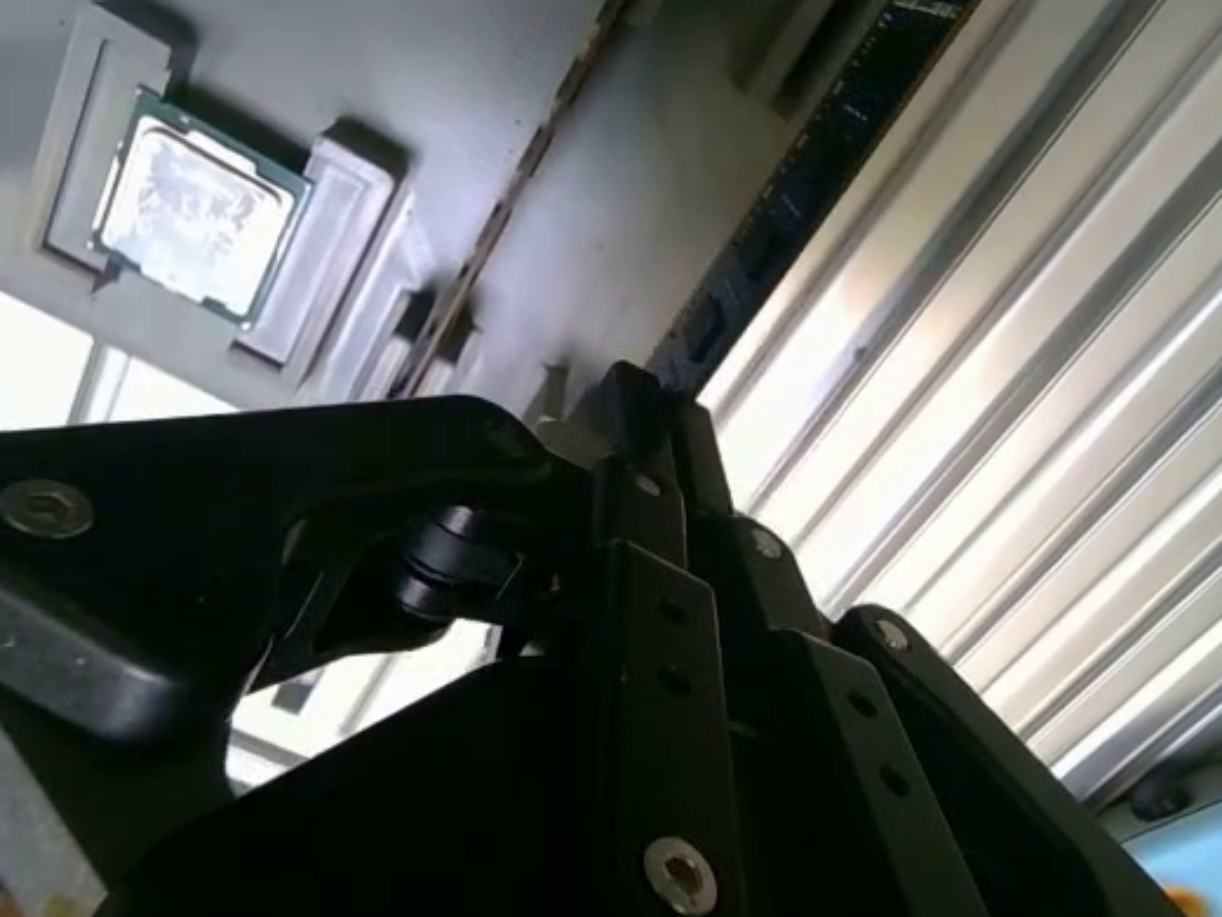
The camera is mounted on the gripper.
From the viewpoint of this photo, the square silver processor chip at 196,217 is 19 cm away.
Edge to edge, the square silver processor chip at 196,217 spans 4 cm.
